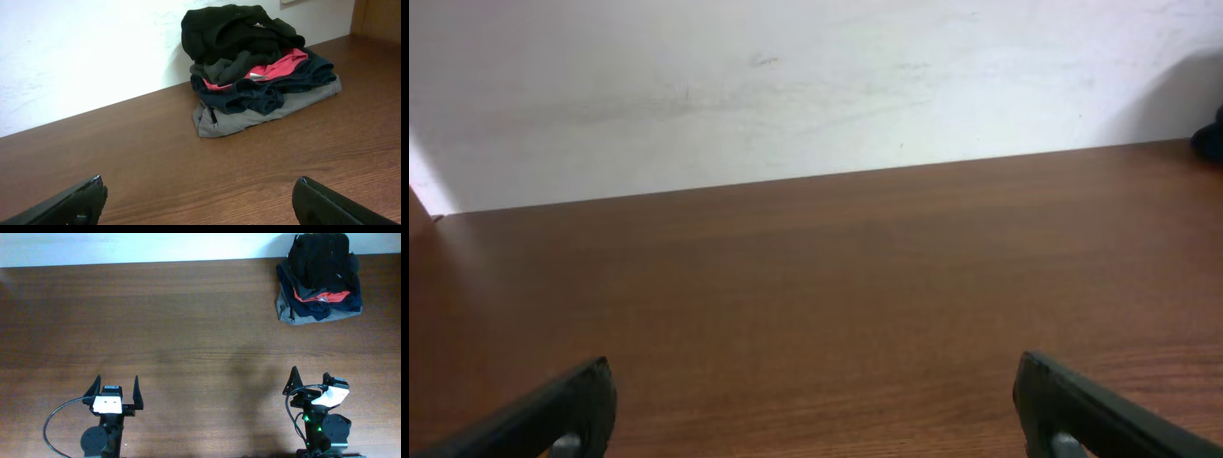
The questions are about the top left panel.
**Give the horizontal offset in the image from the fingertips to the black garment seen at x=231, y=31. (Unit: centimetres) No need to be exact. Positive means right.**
6

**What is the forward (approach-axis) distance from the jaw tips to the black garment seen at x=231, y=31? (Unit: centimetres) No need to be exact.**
34

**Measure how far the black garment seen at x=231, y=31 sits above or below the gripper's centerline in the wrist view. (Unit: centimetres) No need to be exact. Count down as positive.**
-5

